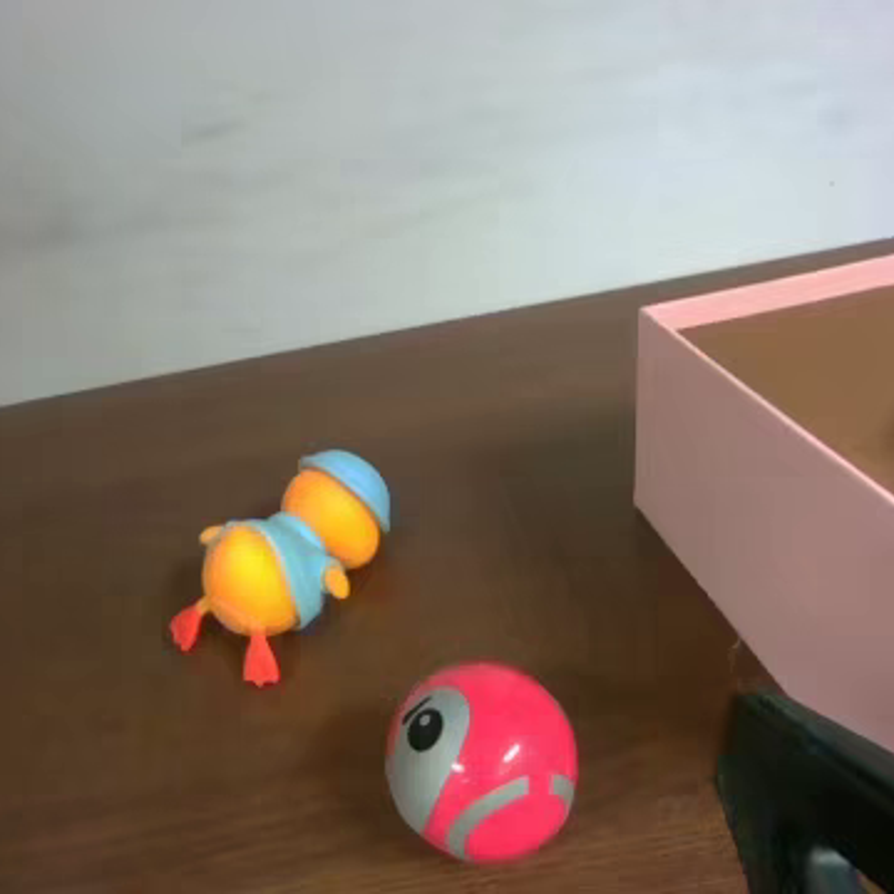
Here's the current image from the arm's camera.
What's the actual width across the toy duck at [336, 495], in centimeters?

About 5.3cm.

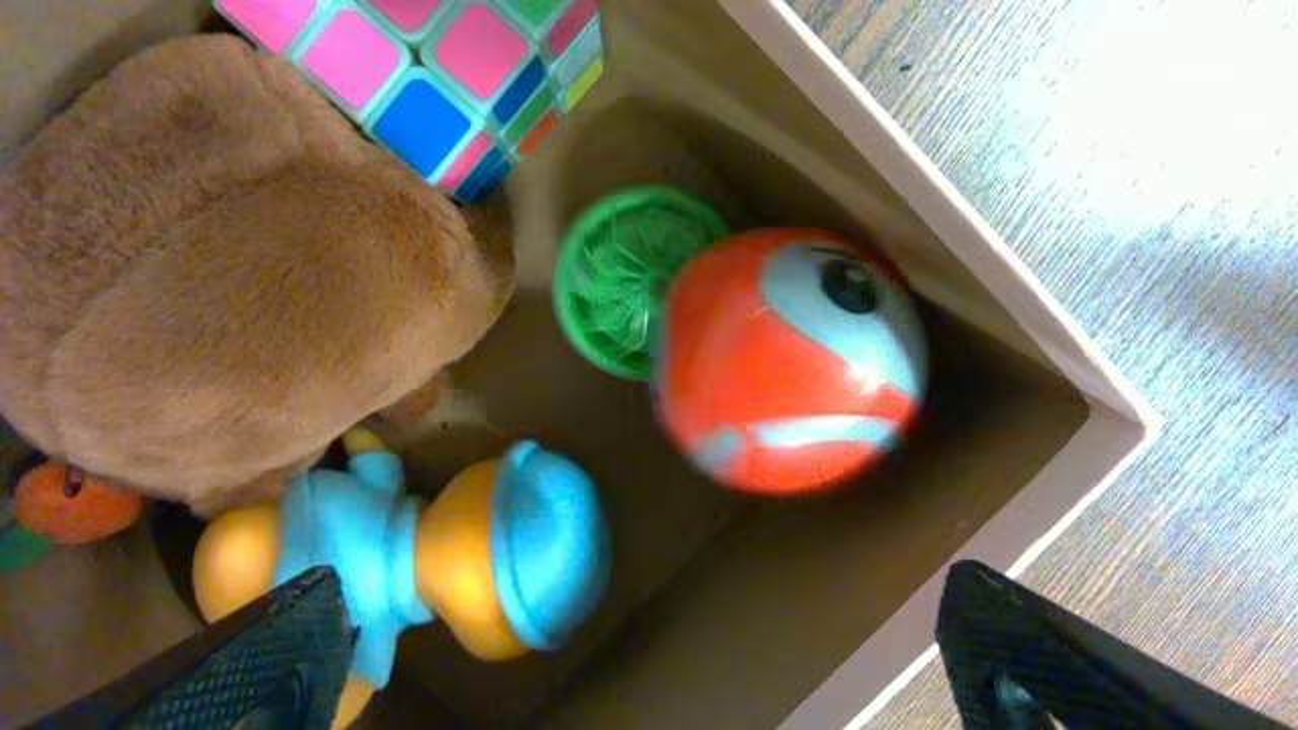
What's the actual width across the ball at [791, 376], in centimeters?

About 5.7cm.

